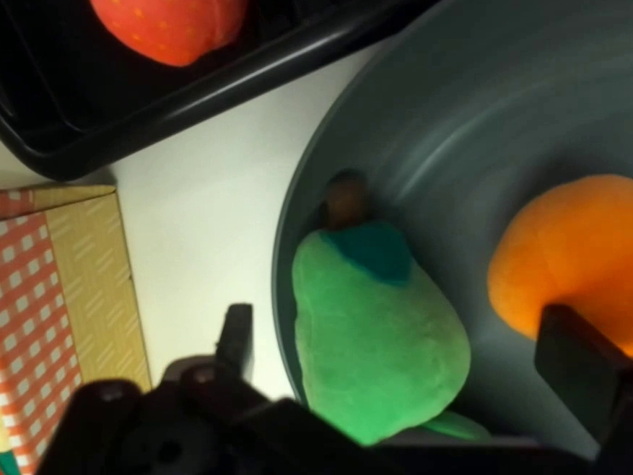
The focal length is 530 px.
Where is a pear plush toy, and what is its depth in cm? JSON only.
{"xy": [380, 339], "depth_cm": 15.8}
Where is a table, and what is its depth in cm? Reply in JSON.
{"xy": [196, 239], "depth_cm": 26.2}
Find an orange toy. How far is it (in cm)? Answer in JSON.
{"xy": [603, 260], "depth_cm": 13.8}
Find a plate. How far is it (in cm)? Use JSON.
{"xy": [512, 115], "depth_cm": 16.1}
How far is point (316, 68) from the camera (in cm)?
17.0
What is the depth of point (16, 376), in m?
0.207
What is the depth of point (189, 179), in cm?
24.9
